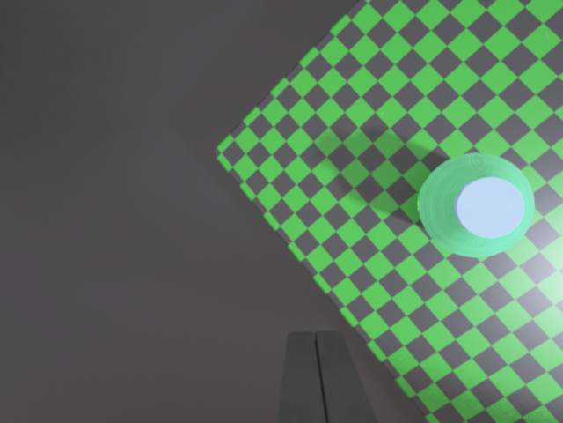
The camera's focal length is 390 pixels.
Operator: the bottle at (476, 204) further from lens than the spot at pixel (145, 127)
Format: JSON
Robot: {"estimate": false}
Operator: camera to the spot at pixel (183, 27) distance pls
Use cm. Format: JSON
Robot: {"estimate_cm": 117.9}
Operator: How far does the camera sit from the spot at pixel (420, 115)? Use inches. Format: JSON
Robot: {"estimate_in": 14.4}
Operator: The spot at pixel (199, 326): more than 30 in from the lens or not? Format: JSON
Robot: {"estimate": true}
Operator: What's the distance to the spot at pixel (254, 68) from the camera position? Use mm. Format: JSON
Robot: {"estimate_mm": 1110}
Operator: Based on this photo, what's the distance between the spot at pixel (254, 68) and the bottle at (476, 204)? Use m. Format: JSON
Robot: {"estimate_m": 1.014}
